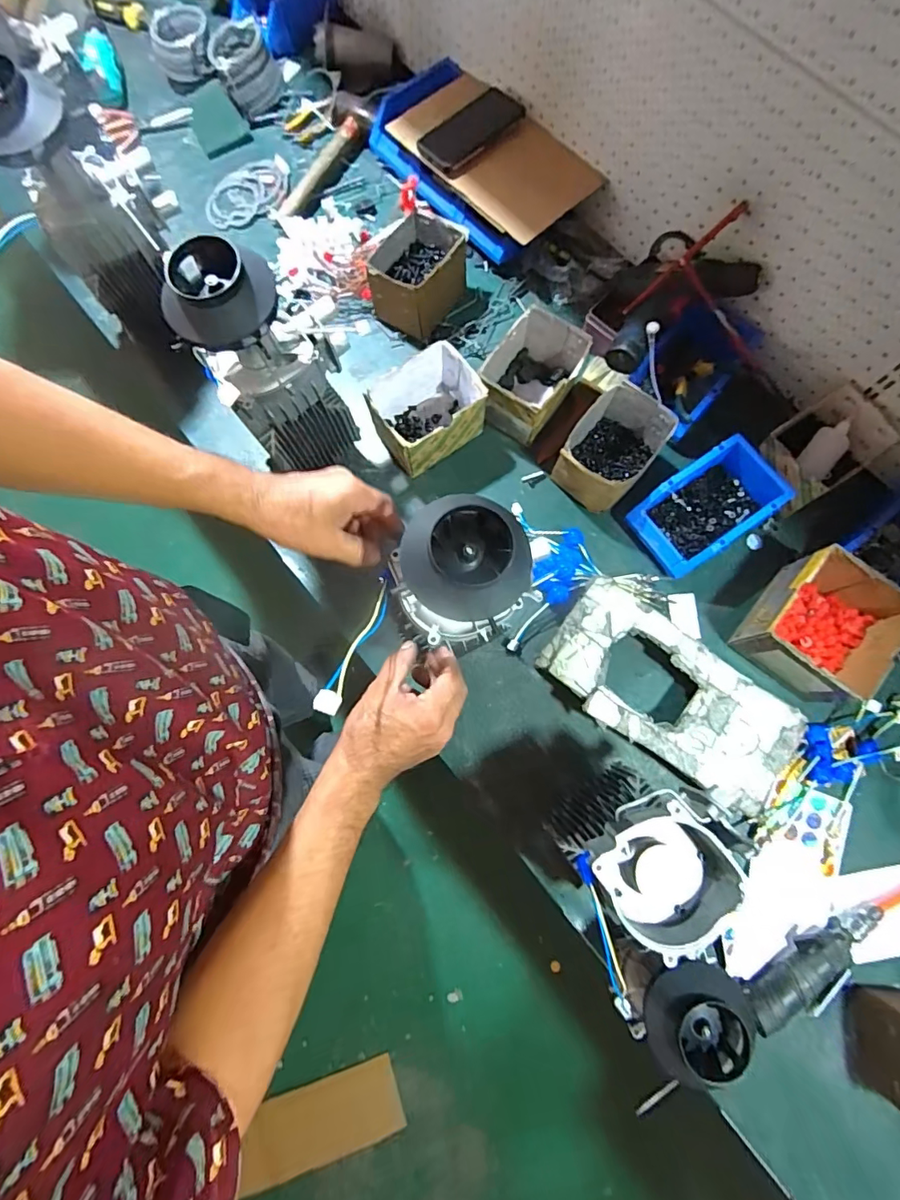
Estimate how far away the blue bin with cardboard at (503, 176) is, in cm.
81.4
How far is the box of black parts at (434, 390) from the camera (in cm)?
72.8
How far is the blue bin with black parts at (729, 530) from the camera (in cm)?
68.9
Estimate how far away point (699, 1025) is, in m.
0.472
